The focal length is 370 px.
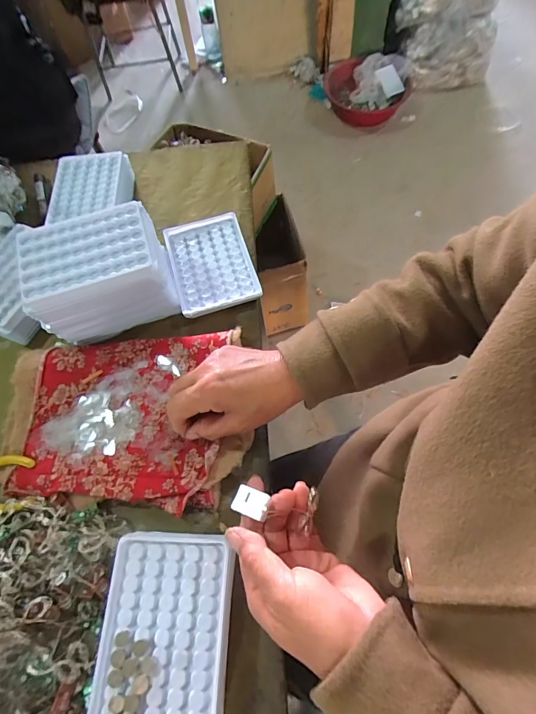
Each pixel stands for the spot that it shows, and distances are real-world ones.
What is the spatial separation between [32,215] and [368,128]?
4.850 feet

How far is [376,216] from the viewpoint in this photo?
4.312 ft

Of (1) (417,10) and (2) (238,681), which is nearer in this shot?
(2) (238,681)

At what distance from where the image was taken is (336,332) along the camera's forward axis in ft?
1.033

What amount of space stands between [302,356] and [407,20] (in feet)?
5.698

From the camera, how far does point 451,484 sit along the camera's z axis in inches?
8.41

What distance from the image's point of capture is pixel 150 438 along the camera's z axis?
0.365 meters

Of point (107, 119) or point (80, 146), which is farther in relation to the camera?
point (107, 119)

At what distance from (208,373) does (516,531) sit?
0.233 m

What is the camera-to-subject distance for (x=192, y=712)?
0.873 ft

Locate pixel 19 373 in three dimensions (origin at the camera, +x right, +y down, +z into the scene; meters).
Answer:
(-0.248, 0.017, 0.375)

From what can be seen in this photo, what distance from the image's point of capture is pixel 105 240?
35.7 cm

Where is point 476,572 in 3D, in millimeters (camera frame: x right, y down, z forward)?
(113, 117, 198)

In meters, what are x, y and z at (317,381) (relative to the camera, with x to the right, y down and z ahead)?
(0.043, 0.021, 0.316)

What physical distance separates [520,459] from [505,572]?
0.195 ft

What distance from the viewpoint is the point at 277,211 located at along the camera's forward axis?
1012mm

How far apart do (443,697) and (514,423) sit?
153mm

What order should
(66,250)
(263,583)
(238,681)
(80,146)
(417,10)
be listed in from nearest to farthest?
(263,583) → (238,681) → (66,250) → (80,146) → (417,10)

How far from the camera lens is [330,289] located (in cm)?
122.6

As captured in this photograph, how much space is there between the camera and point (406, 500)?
0.244 m

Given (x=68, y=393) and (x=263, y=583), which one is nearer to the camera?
(x=263, y=583)

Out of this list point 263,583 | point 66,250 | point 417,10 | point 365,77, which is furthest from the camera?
point 365,77

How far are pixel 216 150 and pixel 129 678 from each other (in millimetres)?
599
